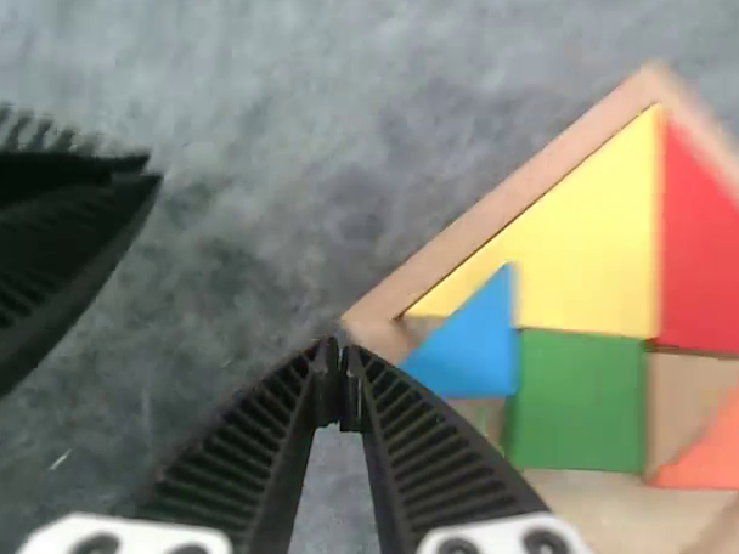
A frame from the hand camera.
Q: How far is it from the blue triangle at pixel (466, 345) over to the spot at (574, 49)? (in inches) Answer in JSON.
A: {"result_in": 3.9}
Q: Check whether the distance from the camera to the blue triangle at pixel (466, 345) is below 4 in. Answer in JSON.
A: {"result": false}
Q: the camera and the spot at (235, 128) less than 10 in apart? Answer in JSON.
A: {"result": true}
Q: what depth is the spot at (659, 106) at
(in inches) Answer in JSON.
A: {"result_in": 6.4}
